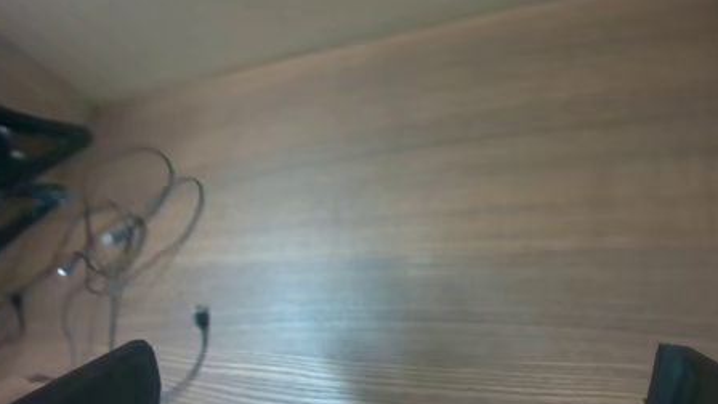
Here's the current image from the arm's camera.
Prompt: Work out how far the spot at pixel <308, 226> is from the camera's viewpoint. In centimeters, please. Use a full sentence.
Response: The range from the camera to the spot at pixel <308, 226> is 72.9 cm.

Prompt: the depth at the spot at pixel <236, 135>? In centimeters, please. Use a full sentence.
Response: In this image, the depth of the spot at pixel <236, 135> is roughly 89.8 cm.

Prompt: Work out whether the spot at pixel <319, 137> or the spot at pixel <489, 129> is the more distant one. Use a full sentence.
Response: Of the pair the spot at pixel <319, 137> and the spot at pixel <489, 129>, the one farther out is the spot at pixel <319, 137>.

